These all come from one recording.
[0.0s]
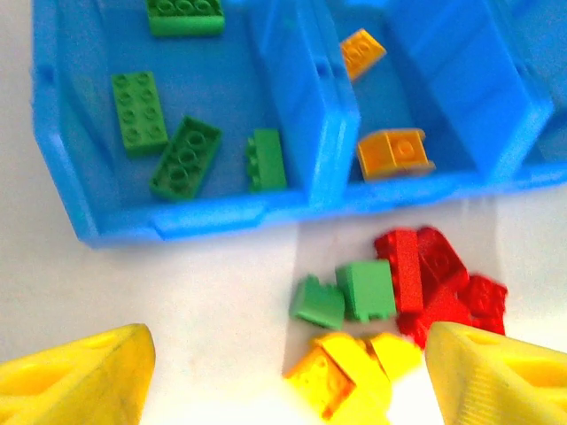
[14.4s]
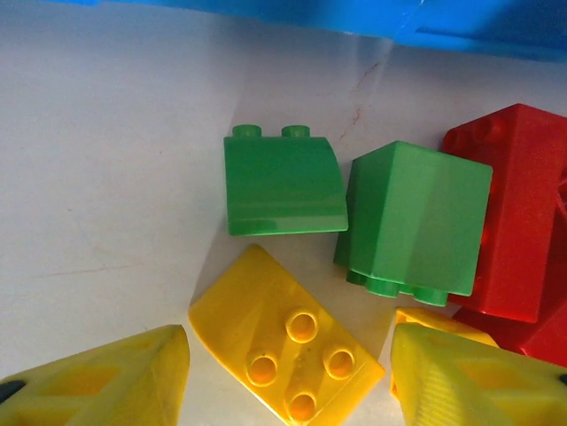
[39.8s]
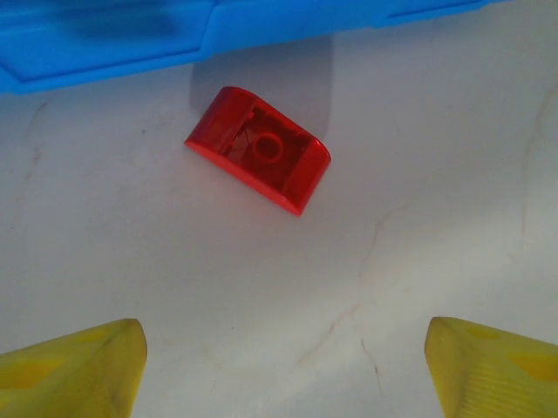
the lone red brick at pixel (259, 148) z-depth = 14.7 cm
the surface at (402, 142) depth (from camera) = 19.3 cm
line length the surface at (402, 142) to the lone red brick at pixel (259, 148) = 9.1 cm
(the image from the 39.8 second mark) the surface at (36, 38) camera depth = 10.0 cm
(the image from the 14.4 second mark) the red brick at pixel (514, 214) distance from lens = 10.2 cm
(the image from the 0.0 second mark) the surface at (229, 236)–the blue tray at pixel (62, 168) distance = 13.0 cm
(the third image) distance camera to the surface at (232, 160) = 14.2 cm
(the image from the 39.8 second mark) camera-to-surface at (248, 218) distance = 16.5 cm
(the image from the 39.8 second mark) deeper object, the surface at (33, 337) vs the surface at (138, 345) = the surface at (33, 337)
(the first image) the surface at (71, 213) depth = 18.6 cm
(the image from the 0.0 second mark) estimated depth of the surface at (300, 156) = 23.6 cm
